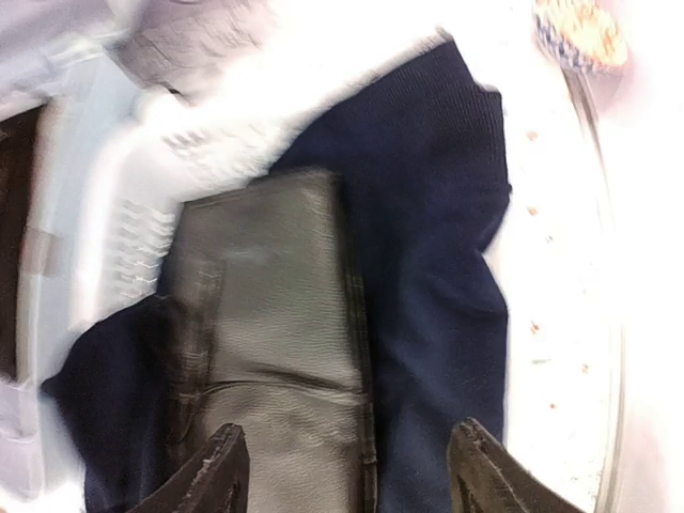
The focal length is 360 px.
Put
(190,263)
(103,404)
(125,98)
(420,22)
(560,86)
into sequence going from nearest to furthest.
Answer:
(103,404) → (190,263) → (125,98) → (560,86) → (420,22)

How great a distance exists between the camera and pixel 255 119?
0.332 m

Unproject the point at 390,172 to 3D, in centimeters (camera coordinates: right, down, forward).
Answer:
(2.5, -4.4, 19.1)

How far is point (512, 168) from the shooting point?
0.291 meters

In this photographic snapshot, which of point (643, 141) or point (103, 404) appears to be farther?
point (643, 141)

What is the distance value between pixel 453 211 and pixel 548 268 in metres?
0.158

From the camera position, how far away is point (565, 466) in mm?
234

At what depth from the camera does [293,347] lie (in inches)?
7.56

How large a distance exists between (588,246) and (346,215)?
224 millimetres

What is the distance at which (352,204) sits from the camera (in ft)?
0.662

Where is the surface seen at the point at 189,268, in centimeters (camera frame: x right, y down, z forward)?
(-9.7, 0.9, 21.6)

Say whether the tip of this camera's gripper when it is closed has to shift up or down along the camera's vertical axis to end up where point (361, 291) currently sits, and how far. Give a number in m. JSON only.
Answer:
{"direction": "up", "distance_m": 0.032}

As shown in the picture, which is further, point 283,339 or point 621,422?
point 621,422

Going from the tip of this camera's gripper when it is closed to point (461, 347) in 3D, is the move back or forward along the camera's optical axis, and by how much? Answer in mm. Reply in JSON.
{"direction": "forward", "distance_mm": 76}

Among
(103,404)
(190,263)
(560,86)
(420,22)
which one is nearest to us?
(103,404)

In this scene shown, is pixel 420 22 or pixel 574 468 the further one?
pixel 420 22

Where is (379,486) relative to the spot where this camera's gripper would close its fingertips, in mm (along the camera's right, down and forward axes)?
(19, 79, 83)

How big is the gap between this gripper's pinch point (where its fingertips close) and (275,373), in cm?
10.5

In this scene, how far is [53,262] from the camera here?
204 millimetres

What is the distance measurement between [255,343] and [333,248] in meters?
0.069

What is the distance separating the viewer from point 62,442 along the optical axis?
192 millimetres

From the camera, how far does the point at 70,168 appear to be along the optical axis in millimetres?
213

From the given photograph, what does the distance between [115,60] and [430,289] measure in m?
0.315

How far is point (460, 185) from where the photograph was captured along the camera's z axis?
0.167 meters

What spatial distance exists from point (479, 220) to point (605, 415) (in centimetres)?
23.7

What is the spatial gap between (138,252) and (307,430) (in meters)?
0.161

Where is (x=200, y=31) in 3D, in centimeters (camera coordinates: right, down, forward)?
(-18.0, -27.9, 37.4)
